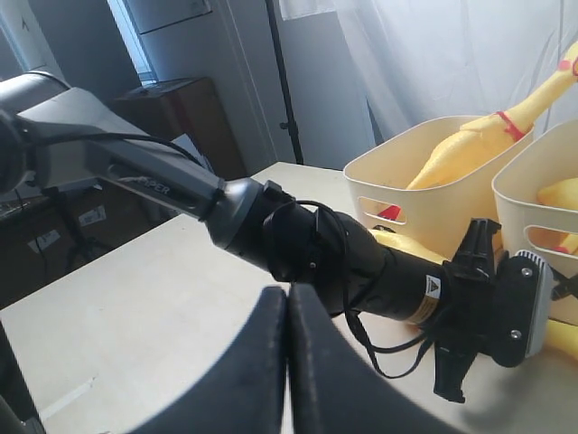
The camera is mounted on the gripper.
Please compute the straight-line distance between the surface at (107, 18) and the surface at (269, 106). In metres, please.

It's about 1.247 m.

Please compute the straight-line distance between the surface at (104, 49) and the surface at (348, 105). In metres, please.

It's about 1.745 m.

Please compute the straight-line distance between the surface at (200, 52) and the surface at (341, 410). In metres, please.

It's about 2.311 m.

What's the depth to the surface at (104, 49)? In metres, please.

2.507 m from the camera.

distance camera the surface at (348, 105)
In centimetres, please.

Around 137.3 cm.

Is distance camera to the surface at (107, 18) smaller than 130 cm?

no

